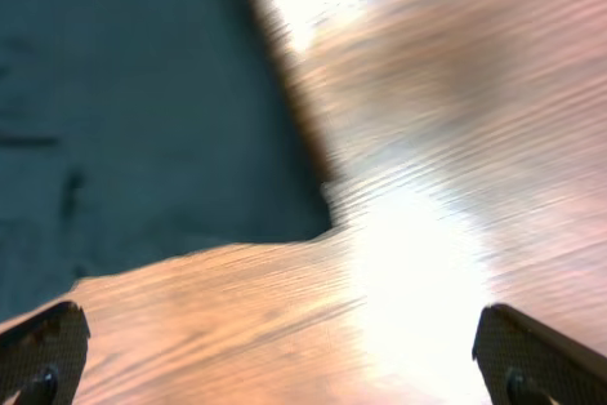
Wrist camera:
How far should the end effector advance along its axis to be level with the garment at [88, 148]?
a) 52 mm
b) 81 mm
c) 125 mm
d) 193 mm
Answer: d
The garment at [88, 148] sideways from the fingers: how far?
a) left by 133 mm
b) right by 133 mm
Answer: a
